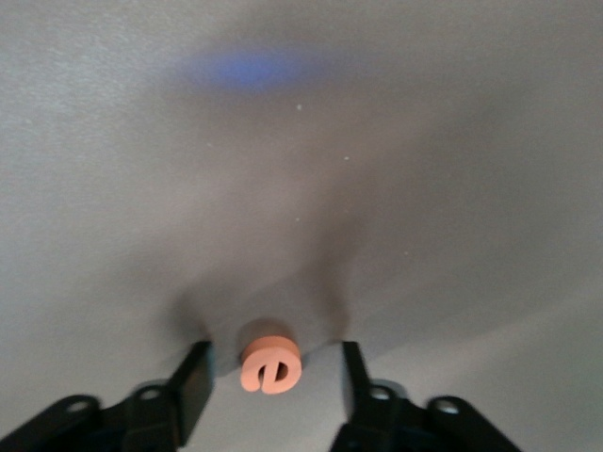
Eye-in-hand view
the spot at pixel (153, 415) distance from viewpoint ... 4.1 in
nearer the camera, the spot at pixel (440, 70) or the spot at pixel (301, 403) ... the spot at pixel (440, 70)
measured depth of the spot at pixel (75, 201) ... 4.9 in
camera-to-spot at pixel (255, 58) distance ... 4.5 in
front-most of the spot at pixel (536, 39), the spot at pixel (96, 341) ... the spot at pixel (536, 39)
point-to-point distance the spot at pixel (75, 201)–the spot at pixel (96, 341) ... 2.4 in
